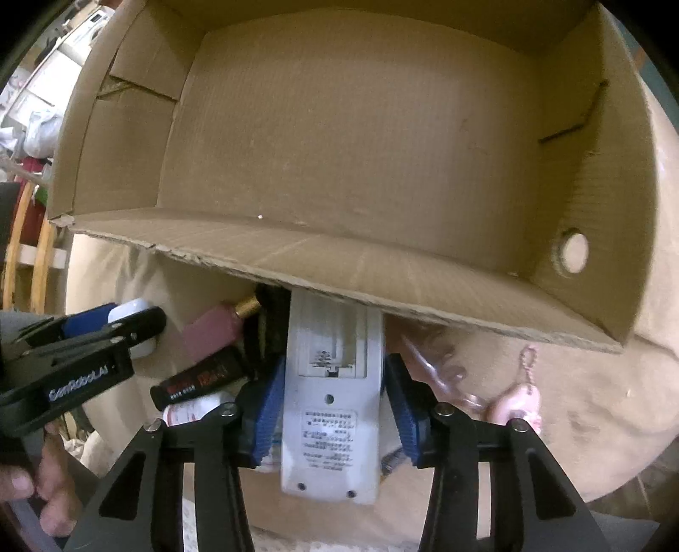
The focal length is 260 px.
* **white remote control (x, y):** x=331, y=399
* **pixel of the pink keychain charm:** x=515, y=397
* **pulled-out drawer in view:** false
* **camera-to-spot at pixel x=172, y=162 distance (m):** 0.152
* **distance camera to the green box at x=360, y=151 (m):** not in the image
